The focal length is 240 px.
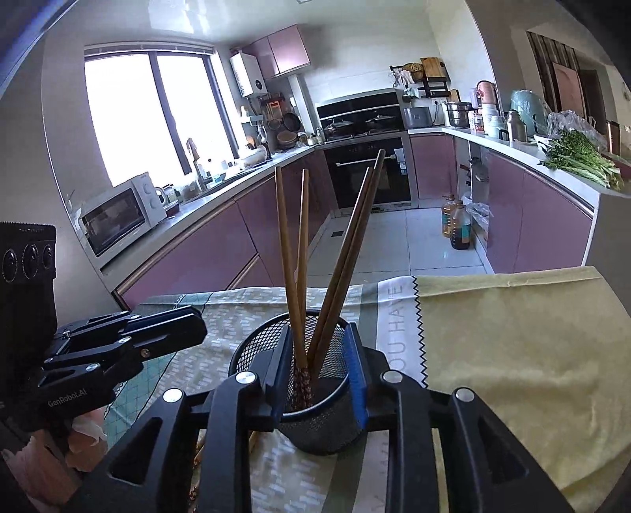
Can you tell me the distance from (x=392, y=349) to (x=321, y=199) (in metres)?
2.245

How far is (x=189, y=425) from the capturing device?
62 mm

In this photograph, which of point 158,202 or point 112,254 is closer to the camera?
point 112,254

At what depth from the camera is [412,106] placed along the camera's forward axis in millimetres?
1988

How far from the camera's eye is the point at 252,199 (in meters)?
1.234

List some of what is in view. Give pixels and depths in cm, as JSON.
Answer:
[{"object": "cup", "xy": [316, 414], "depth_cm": 11.9}]

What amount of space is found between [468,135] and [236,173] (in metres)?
1.694

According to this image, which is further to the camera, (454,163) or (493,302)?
(454,163)

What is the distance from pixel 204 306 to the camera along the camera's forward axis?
393 millimetres

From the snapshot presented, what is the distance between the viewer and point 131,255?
61.6cm

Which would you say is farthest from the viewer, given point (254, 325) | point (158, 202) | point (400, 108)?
point (400, 108)

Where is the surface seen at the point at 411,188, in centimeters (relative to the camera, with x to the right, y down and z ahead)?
(90.4, -80.9, 209.7)

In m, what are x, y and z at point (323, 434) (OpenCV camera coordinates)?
(0.004, 0.105, 0.134)

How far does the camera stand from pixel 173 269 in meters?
0.748

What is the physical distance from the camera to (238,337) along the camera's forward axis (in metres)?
0.315

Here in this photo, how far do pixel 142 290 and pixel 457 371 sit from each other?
0.810 meters

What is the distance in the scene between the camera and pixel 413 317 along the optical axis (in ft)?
0.847

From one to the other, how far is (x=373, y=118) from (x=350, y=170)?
0.617 m
